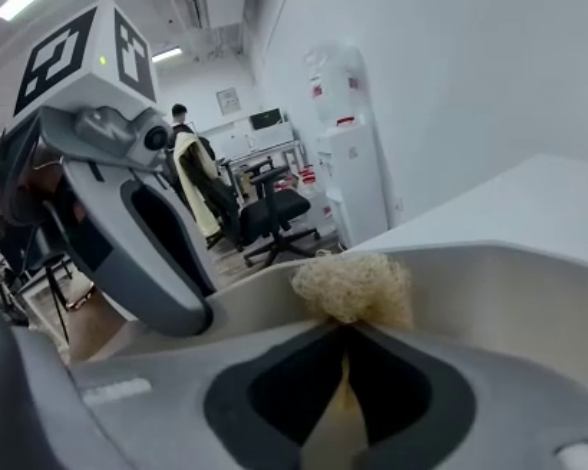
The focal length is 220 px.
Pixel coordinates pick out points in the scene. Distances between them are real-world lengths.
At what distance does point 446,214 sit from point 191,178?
1.348 meters

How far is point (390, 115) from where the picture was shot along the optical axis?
3.028 ft

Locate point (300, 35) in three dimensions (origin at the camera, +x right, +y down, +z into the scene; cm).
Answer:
(-2.5, -169.7, 143.5)

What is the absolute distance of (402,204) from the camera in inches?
45.00

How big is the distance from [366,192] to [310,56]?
2.895 feet

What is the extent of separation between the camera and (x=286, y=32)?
168.0cm

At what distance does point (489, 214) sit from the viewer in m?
0.227

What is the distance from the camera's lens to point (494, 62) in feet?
1.147

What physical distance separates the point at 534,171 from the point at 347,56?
1.150 meters

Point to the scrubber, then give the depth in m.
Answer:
[352, 285], 0.112 m

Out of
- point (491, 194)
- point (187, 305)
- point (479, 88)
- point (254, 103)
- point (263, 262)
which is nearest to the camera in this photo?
point (187, 305)

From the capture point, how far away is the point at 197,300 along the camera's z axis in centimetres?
11.1

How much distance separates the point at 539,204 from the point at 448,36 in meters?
0.703

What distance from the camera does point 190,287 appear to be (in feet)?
0.372

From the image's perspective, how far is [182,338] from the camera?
0.382 feet

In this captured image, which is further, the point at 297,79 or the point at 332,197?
the point at 297,79

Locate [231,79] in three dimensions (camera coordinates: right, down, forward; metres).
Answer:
(-1.513, -3.348, 4.137)

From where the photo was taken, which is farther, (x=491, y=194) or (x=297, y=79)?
(x=297, y=79)
